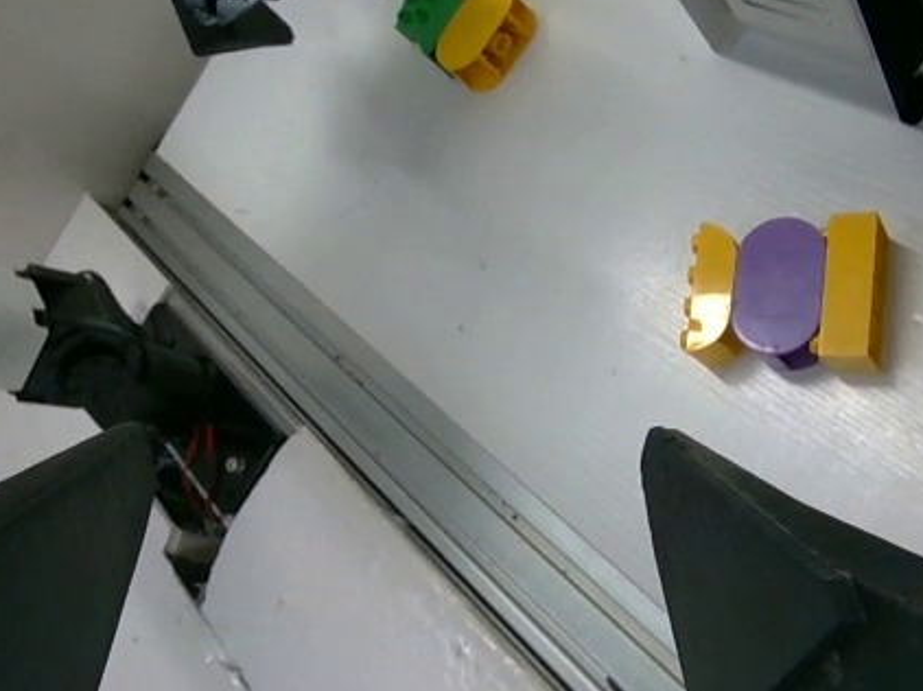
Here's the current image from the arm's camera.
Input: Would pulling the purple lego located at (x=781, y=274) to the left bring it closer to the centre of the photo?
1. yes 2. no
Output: 1
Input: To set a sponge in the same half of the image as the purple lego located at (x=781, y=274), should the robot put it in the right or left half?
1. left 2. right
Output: 2
